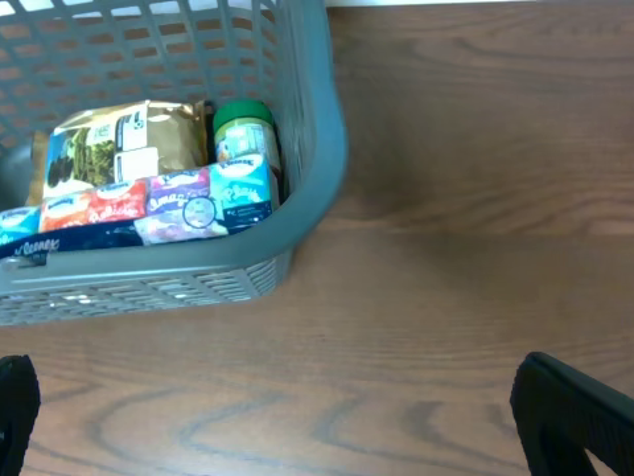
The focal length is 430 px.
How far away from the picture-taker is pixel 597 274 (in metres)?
0.48

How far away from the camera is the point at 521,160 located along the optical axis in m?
0.53

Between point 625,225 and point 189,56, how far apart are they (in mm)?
505

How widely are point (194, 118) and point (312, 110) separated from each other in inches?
10.45

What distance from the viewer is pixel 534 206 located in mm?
511

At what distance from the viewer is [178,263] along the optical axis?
0.655 ft

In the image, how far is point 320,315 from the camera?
469mm

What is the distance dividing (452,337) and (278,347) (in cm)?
18.3

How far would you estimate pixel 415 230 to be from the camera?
0.50 meters

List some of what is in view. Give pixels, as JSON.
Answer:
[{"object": "basket", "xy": [201, 275]}]

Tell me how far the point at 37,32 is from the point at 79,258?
30.4 cm

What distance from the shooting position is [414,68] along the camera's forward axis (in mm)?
582

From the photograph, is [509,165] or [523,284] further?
[509,165]

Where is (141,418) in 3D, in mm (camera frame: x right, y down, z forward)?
(-183, 189, 433)

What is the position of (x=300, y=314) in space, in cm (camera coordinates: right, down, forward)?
(-1.9, 8.3, 47.0)

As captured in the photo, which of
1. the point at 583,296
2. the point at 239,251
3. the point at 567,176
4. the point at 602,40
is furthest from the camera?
the point at 602,40

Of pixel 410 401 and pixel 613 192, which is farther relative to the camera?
pixel 613 192

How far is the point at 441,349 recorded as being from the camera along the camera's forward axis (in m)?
0.46
